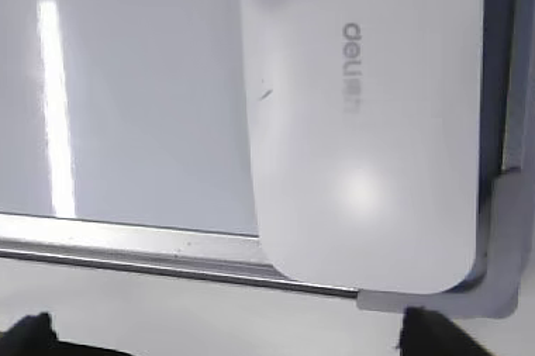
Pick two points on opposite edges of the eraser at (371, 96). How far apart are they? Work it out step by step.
Real size ≈ 6.2 cm
Edges: (247, 96), (482, 96)
Size in pixels = 482 − 247 = 235 px
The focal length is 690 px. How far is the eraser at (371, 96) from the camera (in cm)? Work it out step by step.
Distance = focal length × real size / size in pixels = 690 × 6.2 / 235 = 18.2 cm
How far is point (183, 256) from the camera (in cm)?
25.3
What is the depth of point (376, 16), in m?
0.176
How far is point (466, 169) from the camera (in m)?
0.180
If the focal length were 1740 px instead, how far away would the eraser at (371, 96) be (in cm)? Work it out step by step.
Distance = focal length × real size / size in pixels = 1740 × 6.2 / 235 = 45.9 cm
